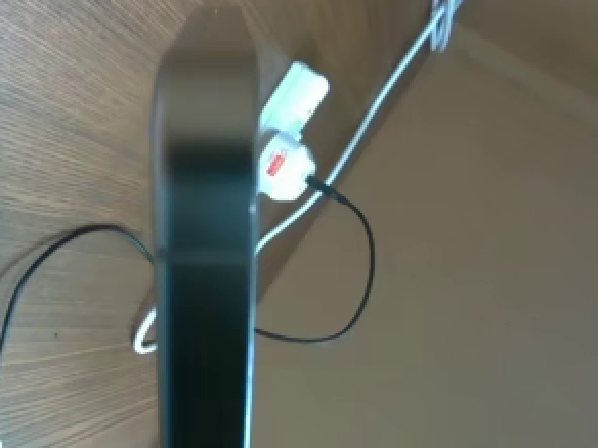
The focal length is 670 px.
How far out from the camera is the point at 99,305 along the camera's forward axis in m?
0.51

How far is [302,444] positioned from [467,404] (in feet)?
0.78

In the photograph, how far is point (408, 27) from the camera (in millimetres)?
784

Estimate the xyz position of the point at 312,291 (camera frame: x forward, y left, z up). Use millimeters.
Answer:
(966, -16, -99)

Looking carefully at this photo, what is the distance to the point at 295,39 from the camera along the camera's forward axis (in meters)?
0.54

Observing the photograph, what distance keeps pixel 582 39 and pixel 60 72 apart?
0.65m

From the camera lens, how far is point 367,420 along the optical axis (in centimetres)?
93.4

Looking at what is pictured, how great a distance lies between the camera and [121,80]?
0.36m

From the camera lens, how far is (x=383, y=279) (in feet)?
3.10

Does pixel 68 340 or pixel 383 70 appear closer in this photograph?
pixel 68 340

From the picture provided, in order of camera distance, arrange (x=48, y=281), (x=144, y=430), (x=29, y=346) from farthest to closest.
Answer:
(x=144, y=430) > (x=29, y=346) > (x=48, y=281)

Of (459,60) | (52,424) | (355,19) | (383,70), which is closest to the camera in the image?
(52,424)

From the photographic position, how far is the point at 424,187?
94.2 cm

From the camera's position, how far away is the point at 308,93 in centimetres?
55.6

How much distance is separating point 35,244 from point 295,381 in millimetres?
638

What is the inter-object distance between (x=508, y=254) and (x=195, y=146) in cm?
90.7

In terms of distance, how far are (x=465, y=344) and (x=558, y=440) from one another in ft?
0.54

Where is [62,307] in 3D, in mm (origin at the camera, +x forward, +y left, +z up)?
(454, 169, -60)

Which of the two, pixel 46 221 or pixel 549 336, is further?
pixel 549 336

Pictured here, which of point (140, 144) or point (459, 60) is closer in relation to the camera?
point (140, 144)

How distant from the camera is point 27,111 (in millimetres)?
310

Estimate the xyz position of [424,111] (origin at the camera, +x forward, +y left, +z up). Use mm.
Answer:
(949, -166, 151)

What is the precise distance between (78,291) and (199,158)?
0.44 metres
